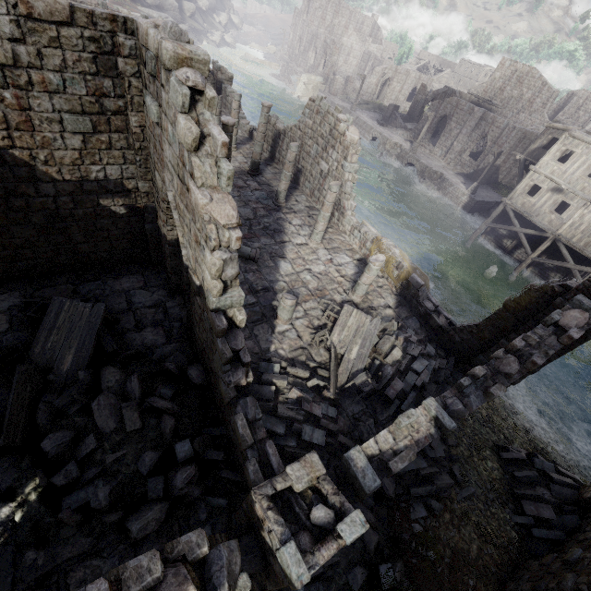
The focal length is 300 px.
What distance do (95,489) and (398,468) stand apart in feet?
20.0

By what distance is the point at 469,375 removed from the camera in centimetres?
805

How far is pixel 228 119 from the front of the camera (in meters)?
12.2

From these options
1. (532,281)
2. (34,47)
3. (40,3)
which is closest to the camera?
(40,3)

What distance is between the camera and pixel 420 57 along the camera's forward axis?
7794 cm

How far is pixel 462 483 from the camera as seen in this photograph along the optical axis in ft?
30.8

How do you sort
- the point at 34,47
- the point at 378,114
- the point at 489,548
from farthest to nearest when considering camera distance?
the point at 378,114, the point at 489,548, the point at 34,47

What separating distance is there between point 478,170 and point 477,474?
1487 inches

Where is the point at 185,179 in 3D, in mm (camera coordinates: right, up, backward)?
(-2211, 2322, -5922)

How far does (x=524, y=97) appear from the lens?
4788cm

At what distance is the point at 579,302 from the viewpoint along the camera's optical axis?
7.92 m

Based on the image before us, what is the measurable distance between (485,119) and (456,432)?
129ft

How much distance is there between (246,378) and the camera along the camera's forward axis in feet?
22.0

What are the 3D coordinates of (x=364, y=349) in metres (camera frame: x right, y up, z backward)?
(2.38, -1.87, -10.23)

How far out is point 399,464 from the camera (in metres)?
6.31

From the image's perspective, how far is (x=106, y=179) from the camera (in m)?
8.45

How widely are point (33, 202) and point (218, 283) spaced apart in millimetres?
6368

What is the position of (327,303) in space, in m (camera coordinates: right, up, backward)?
(1.32, -0.33, -12.26)

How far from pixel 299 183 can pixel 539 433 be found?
1811 centimetres

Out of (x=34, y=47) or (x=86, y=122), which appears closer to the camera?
(x=34, y=47)

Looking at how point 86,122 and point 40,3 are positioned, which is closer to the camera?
point 40,3

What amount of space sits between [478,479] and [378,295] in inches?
297
